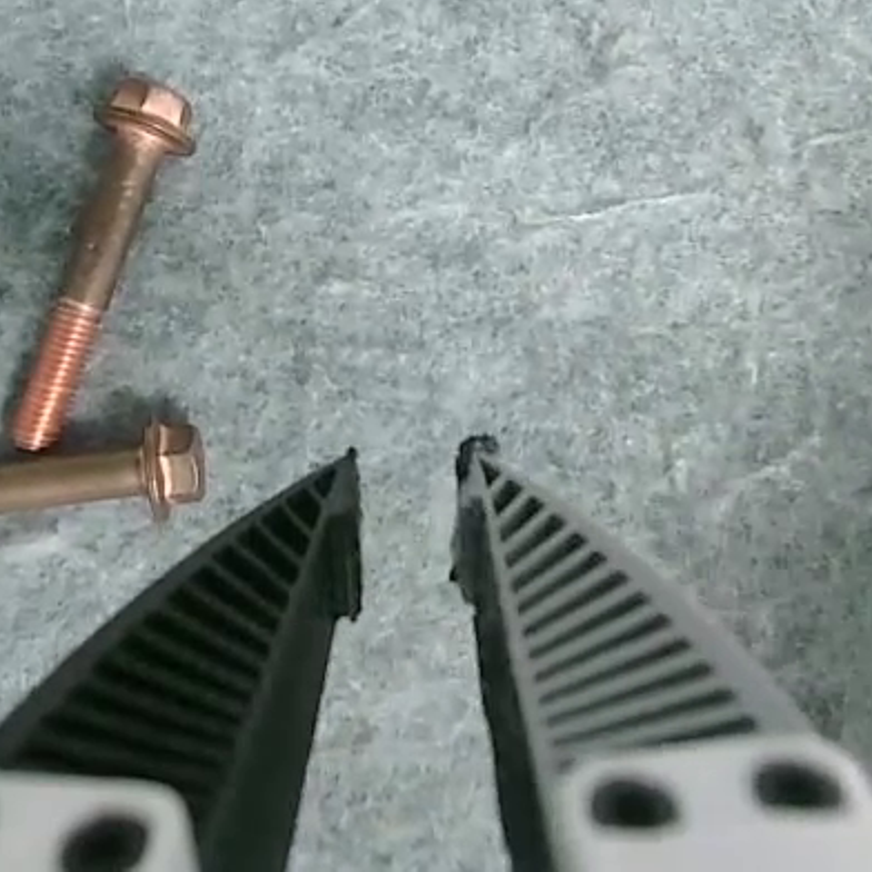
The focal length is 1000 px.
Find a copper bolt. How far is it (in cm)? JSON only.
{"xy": [150, 116], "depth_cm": 19.6}
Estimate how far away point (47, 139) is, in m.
0.206
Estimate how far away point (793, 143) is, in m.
0.239
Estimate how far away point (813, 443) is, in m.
0.228
